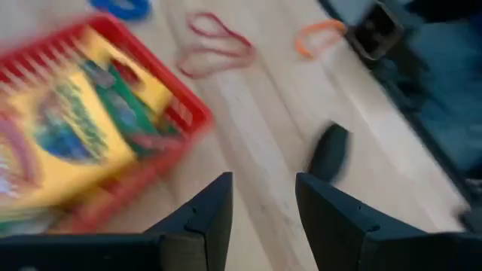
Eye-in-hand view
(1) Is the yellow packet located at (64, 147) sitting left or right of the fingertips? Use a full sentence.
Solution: With respect to the fingers, the yellow packet located at (64, 147) is located on the left.
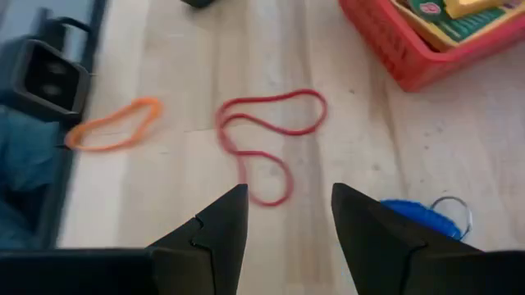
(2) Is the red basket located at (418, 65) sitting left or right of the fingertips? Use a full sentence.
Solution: With respect to the fingers, the red basket located at (418, 65) is located on the right.
